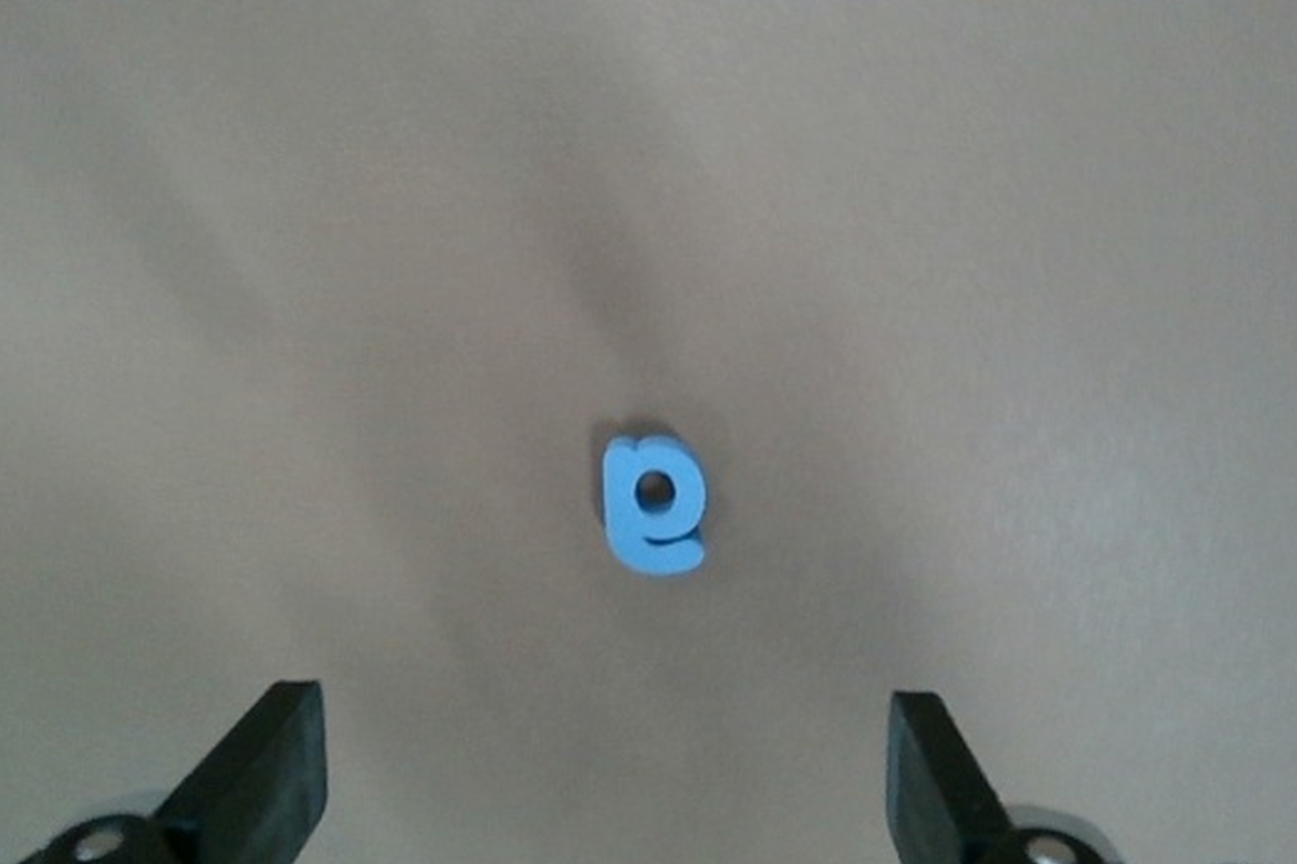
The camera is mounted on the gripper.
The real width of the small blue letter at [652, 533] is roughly 2.3cm.
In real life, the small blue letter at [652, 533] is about 3.4cm long.
